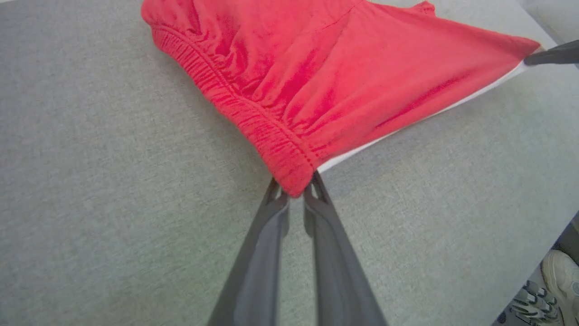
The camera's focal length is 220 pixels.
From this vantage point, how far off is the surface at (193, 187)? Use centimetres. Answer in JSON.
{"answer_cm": 15.4}
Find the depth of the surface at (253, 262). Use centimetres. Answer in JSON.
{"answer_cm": 6.1}
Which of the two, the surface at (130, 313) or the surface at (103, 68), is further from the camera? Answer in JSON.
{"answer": "surface at (103, 68)"}
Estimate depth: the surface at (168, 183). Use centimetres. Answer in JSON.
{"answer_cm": 15.2}
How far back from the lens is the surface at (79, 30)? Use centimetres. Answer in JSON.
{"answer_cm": 18.9}
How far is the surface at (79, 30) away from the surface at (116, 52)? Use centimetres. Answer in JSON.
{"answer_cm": 4.9}
